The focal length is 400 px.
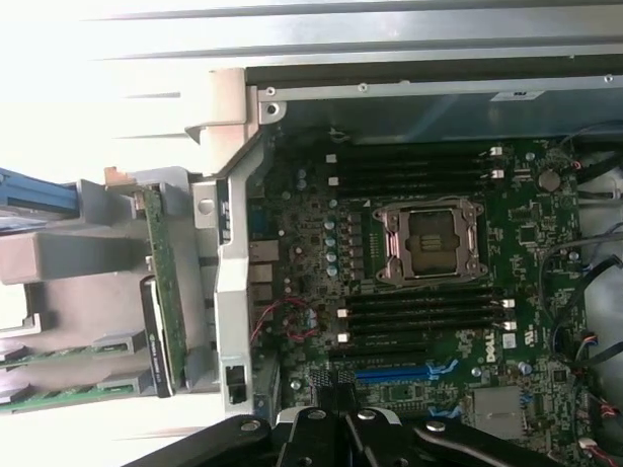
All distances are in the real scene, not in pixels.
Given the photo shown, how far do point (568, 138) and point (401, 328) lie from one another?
0.732ft

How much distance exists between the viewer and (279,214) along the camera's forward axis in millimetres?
360

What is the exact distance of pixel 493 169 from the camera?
35.5 cm

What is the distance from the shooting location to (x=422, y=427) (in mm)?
99

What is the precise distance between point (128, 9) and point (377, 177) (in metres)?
0.29

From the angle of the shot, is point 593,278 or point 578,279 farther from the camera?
point 578,279

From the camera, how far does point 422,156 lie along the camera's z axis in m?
0.36

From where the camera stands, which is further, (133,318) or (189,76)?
(133,318)

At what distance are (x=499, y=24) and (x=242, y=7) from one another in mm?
256

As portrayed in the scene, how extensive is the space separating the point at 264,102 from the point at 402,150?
18.2cm

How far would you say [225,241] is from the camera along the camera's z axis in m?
0.23

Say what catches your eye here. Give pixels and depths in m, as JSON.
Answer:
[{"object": "green motherboard", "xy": [518, 223], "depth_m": 0.366}]

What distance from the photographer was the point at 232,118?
212 millimetres

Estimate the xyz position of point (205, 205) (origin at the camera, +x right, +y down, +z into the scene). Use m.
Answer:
(-0.061, -0.016, 0.228)

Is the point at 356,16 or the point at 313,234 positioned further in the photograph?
the point at 356,16

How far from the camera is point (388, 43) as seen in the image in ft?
1.28

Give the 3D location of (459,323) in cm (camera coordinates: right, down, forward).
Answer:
(13.4, 8.2, 35.9)

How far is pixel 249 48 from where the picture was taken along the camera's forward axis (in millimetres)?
387
